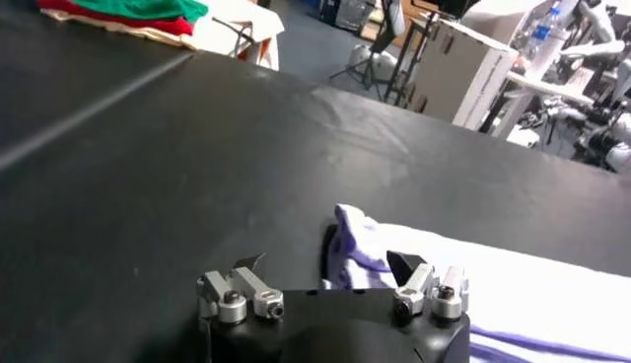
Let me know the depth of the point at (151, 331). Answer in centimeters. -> 18.0 centimeters, roughly.
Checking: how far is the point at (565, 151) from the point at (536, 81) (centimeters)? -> Close to 265.8 centimeters.
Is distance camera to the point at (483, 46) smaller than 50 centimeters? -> no
